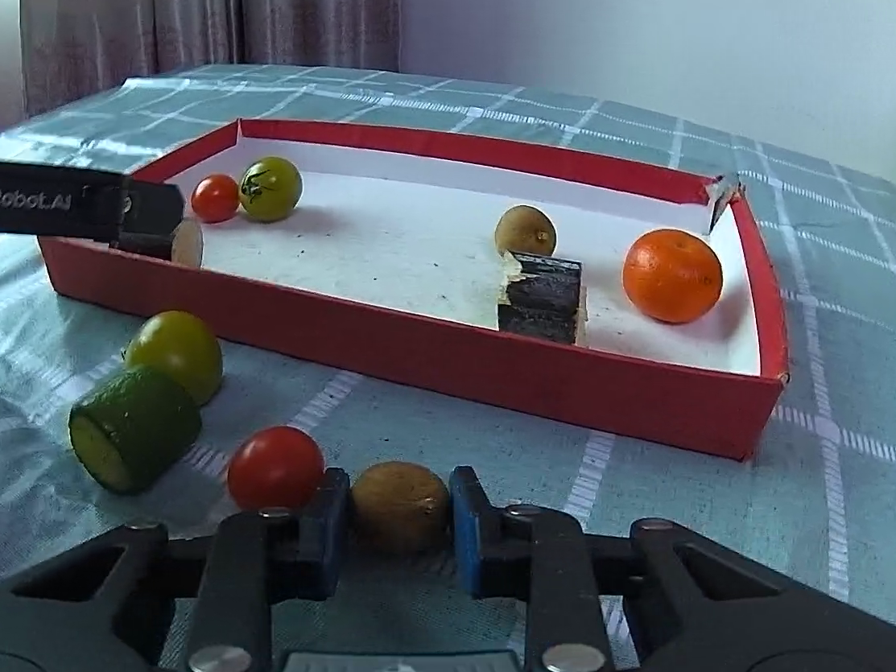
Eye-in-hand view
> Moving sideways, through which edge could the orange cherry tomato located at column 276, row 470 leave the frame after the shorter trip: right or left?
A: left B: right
A
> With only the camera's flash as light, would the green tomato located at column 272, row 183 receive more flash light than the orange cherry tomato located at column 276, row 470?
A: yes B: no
B
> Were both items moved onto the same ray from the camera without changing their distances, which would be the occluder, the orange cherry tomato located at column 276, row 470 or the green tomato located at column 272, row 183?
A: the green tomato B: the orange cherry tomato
B
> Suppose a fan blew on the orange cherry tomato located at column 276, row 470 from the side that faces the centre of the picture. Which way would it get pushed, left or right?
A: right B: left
B
